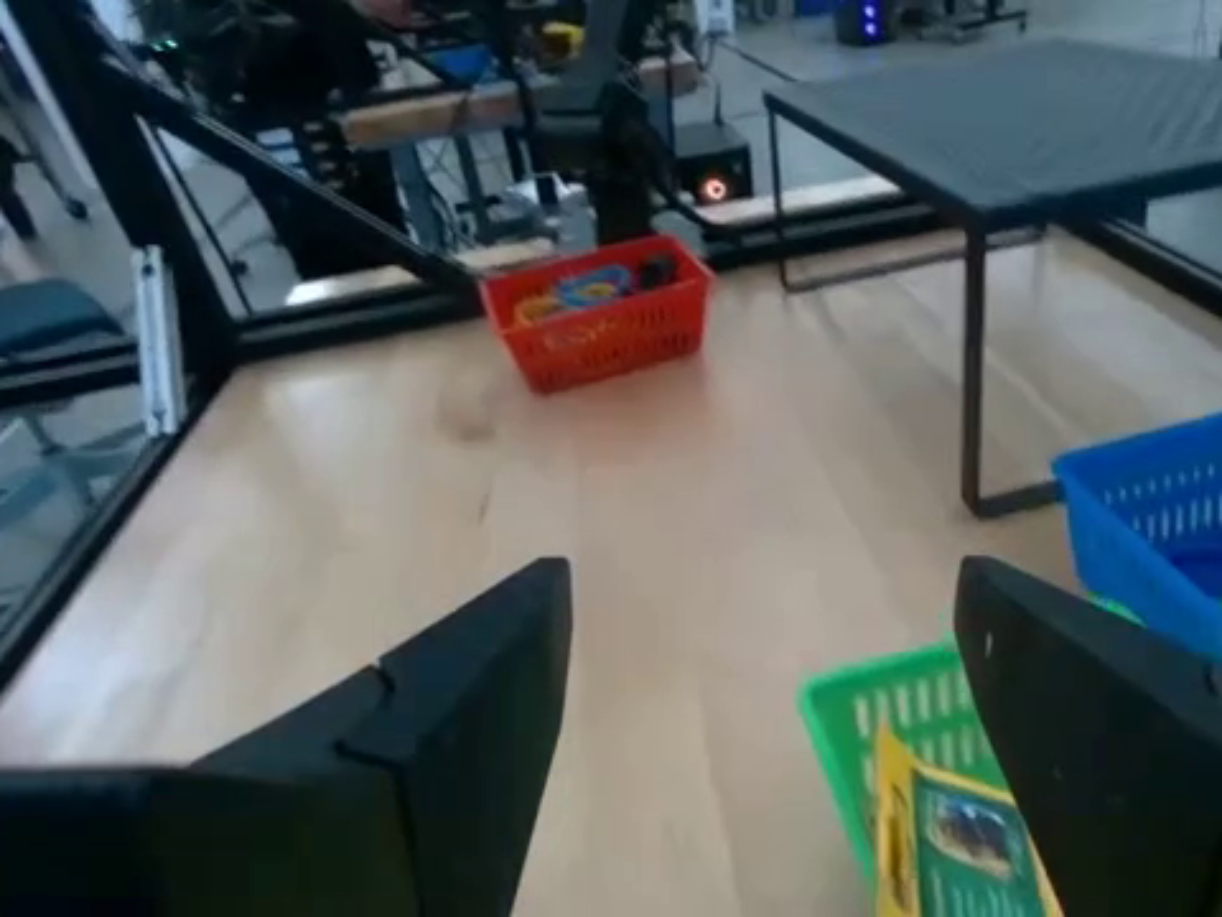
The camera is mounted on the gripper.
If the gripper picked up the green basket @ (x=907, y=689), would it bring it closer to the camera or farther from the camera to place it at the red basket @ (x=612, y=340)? Farther
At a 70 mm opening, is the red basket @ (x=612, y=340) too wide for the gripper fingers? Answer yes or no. Yes
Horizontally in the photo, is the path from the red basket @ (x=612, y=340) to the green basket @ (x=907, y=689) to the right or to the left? Right
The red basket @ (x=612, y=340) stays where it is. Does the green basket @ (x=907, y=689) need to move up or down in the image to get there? Up
